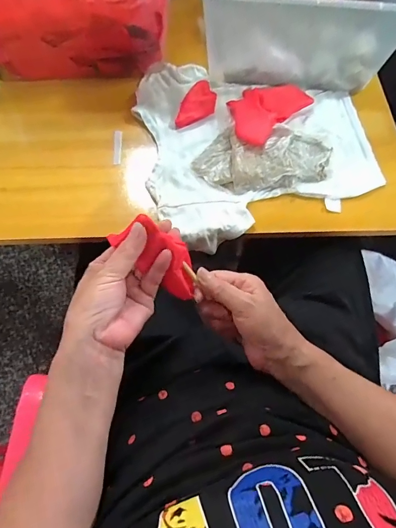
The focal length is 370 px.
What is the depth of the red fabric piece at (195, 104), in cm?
54.6
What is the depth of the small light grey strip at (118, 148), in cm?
52.1
